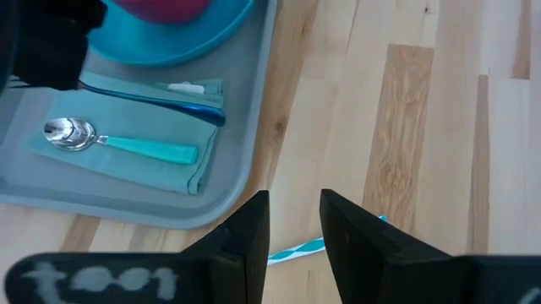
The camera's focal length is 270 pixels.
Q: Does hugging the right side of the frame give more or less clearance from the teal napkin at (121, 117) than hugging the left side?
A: more
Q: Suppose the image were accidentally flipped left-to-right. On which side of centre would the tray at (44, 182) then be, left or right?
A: right
